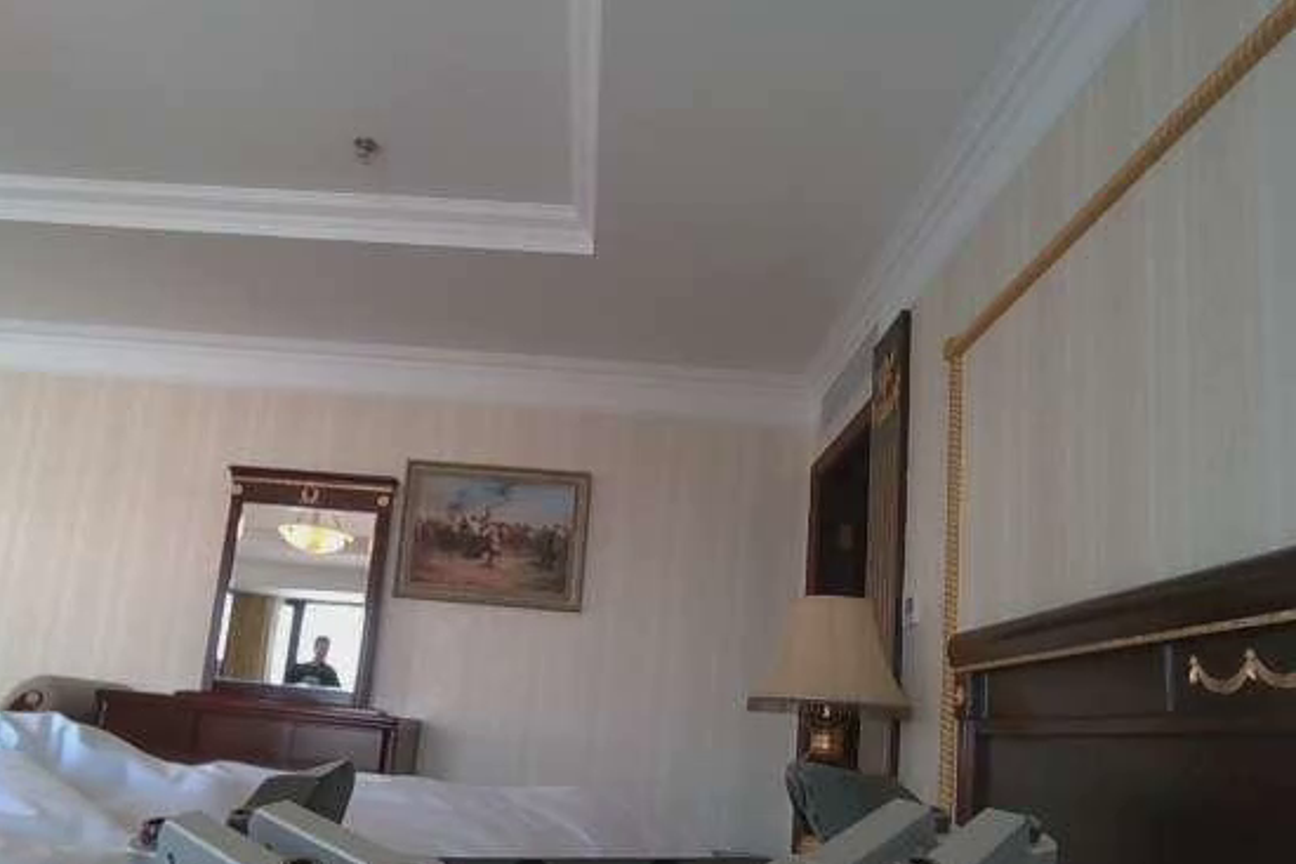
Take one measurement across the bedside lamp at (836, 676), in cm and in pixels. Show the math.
Actual size ≈ 31.7 cm
Edges: (783, 634), (879, 710)
Apparent size = √((879 - 783)² + (710 - 634)²) = 122 px
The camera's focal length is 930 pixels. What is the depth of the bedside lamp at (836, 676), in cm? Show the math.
Depth = focal length × actual size / apparent size = 930 × 31.7 / 122 = 241.6 cm
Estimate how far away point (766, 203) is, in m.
2.741
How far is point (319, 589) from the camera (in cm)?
389.9
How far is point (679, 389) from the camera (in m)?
4.002
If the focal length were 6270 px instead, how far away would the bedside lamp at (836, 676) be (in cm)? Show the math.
Depth = focal length × actual size / apparent size = 6270 × 31.7 / 122 = 1629.2 cm
